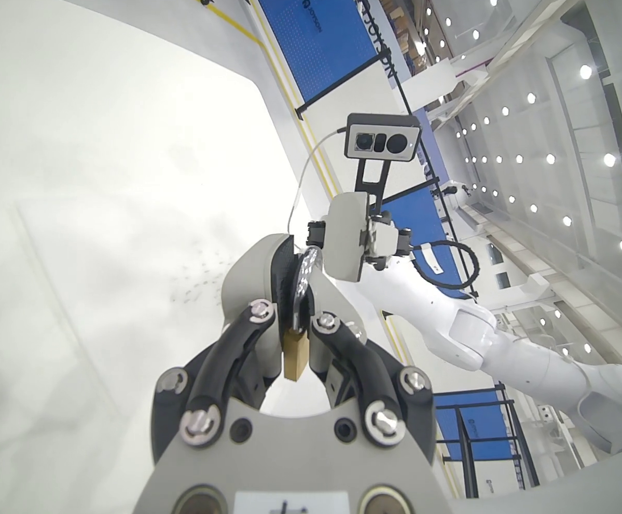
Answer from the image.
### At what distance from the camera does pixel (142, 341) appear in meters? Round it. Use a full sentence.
Judging by eye, pixel (142, 341) is 0.2 m from the camera.

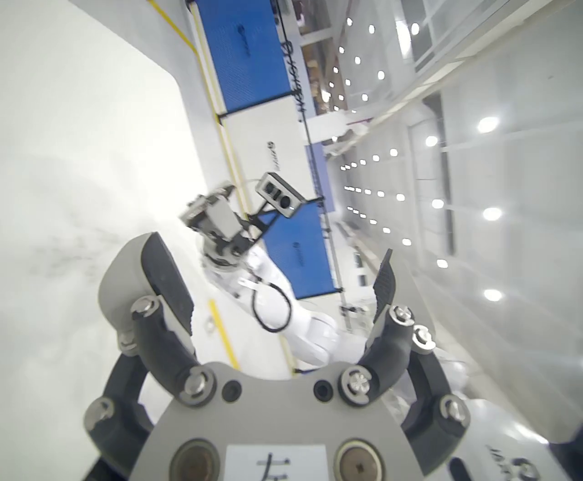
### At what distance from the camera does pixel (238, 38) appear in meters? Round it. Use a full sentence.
Judging by eye, pixel (238, 38) is 2.5 m from the camera.

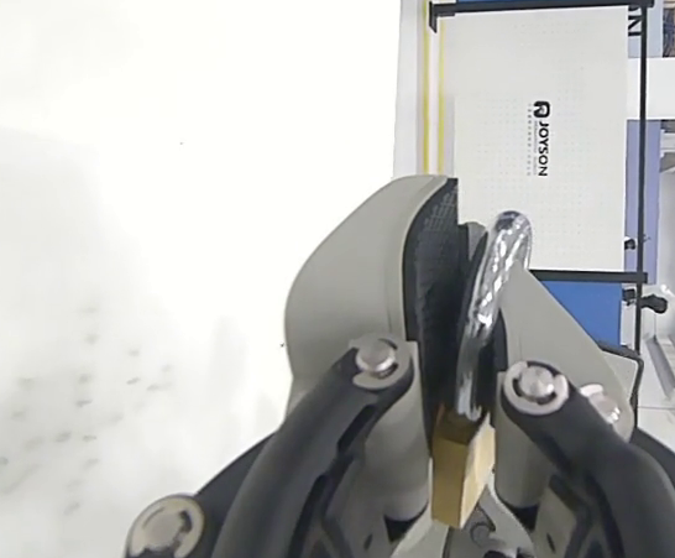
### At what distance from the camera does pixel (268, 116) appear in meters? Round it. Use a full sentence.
Judging by eye, pixel (268, 116) is 0.4 m from the camera.

